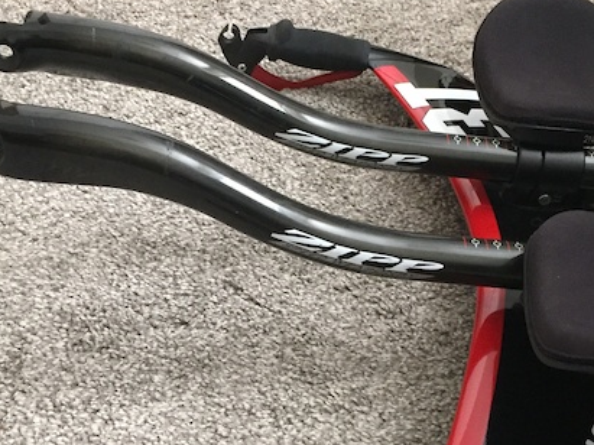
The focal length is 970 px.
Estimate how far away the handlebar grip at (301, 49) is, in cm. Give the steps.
Edge pixels: (246, 34), (369, 61)
Actual size ~ 8.5 cm
Size in pixels = sqrt((369 - 246)**2 + (61 - 34)**2) = 126 px
Distance = focal length * actual size / size in pixels = 970 * 8.5 / 126 = 65.4 cm
